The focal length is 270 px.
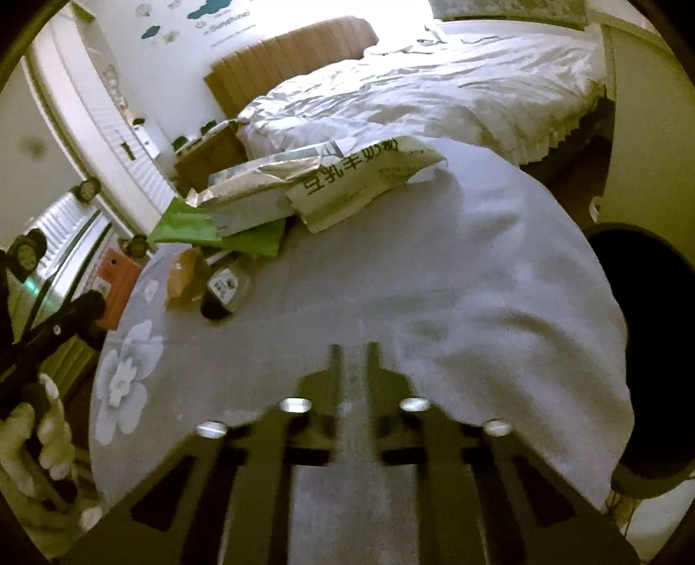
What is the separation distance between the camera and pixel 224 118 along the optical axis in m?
1.74

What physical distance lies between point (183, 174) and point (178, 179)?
57mm

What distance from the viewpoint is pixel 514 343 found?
0.346 ft

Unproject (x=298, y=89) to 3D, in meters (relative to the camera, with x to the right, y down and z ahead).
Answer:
(-0.386, -1.460, 1.529)

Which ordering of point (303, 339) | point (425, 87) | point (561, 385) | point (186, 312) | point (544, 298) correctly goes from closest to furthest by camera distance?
point (561, 385) < point (544, 298) < point (303, 339) < point (186, 312) < point (425, 87)

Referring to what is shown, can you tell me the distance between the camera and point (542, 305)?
10.7cm

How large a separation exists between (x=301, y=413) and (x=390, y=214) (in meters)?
0.16

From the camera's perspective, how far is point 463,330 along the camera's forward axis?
0.12 meters

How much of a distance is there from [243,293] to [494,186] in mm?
214

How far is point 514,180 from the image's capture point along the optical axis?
0.16 meters

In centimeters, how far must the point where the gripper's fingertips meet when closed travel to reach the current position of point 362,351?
1.7

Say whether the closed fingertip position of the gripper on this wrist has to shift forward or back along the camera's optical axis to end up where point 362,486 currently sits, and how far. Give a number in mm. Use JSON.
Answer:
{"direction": "back", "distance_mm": 30}

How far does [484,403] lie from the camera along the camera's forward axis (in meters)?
0.10

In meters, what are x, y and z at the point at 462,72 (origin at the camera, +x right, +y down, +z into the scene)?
(0.504, -0.982, 0.834)

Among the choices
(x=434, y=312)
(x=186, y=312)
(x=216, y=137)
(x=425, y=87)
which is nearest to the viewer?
(x=434, y=312)

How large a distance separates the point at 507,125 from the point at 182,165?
6.559 feet

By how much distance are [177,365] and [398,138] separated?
0.871ft

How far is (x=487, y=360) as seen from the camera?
109 millimetres

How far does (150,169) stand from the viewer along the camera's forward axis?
42.14 inches

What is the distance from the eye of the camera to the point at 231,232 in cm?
21.5

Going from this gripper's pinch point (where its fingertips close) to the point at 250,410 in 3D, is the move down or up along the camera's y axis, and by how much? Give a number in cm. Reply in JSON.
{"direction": "down", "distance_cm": 3.8}

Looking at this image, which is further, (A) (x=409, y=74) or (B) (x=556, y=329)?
(A) (x=409, y=74)

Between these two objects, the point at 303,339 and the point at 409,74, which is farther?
the point at 409,74

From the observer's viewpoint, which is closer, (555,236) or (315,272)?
(555,236)

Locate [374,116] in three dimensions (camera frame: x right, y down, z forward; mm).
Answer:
(61, -450, 593)

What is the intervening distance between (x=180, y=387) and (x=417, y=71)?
1.61m

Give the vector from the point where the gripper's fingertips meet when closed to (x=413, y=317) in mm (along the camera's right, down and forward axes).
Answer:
(33, -21, 14)
